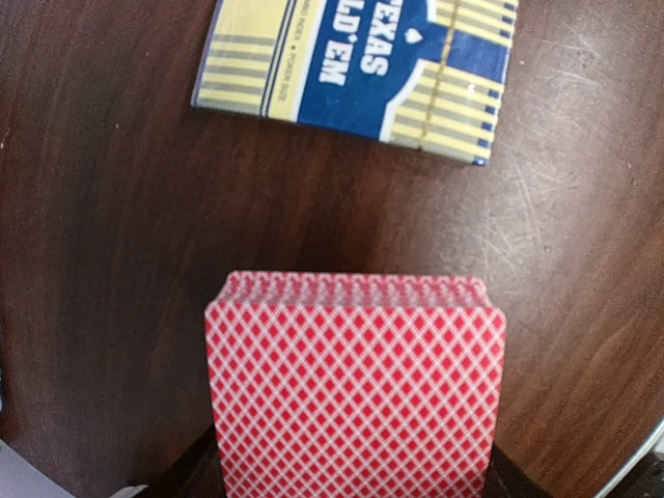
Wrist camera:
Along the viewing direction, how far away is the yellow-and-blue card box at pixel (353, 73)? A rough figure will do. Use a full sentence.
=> The scene depth at the yellow-and-blue card box at pixel (353, 73) is 9 cm.
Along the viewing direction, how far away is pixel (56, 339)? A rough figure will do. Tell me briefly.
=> The scene depth at pixel (56, 339) is 14 cm.
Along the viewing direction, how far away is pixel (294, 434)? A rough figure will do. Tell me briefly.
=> The scene depth at pixel (294, 434) is 7 cm.
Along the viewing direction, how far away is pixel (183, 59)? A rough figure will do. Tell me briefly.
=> The scene depth at pixel (183, 59) is 11 cm.
